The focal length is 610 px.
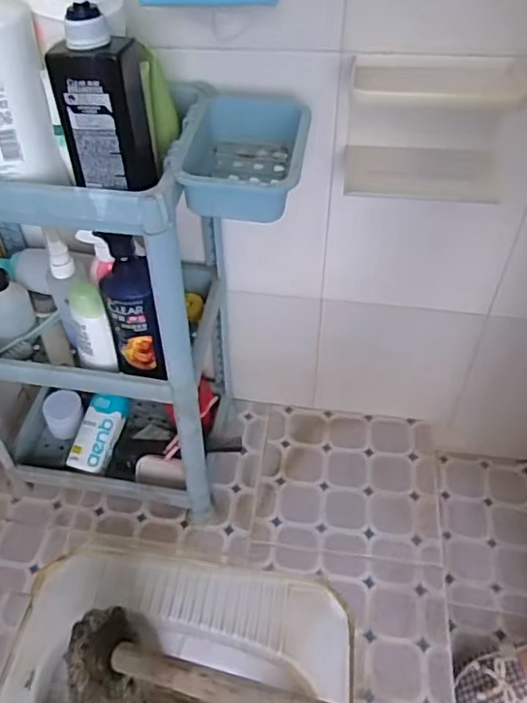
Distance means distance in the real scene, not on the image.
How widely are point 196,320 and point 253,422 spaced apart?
12.20 inches

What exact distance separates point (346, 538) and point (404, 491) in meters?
0.132

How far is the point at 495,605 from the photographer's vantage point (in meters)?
1.089

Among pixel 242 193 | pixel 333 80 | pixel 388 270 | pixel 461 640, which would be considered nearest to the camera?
pixel 242 193

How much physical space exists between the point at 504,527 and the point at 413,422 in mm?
235

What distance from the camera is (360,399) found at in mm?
1177

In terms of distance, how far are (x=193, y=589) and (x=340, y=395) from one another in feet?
1.381

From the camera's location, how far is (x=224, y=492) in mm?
1084

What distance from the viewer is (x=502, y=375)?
1.058 m

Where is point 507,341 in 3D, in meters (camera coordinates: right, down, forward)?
(0.379, -0.021, 0.989)

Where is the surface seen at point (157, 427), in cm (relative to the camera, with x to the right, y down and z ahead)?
(-20.3, 13.6, 116.8)

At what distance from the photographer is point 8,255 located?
37.10 inches

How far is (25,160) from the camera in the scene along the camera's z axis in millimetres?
582

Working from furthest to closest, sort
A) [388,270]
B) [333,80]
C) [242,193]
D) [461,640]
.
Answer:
[461,640]
[388,270]
[333,80]
[242,193]

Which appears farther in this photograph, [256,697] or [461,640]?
[461,640]

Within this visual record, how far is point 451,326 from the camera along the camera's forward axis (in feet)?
3.218

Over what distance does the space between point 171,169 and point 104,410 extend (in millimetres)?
634

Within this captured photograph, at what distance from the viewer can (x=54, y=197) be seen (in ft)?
1.864

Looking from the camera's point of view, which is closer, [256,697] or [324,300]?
[256,697]

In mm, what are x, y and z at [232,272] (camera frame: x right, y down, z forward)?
(-50, -129, 967)

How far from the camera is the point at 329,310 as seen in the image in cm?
99.3

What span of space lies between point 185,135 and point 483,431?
837 millimetres

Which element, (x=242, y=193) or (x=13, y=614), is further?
(x=13, y=614)
